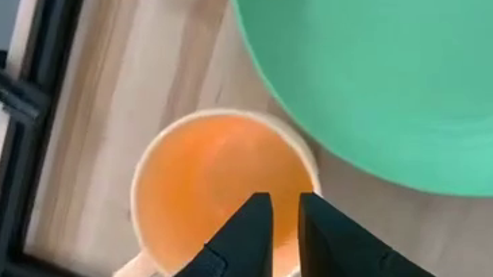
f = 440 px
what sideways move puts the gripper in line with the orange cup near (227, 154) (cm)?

2.5 cm to the left, roughly.

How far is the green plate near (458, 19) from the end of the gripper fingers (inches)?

7.7 in, roughly.

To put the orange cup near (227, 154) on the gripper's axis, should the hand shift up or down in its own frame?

It's down in the gripper's frame.

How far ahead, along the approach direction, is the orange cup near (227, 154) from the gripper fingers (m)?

I'd say 0.159 m.

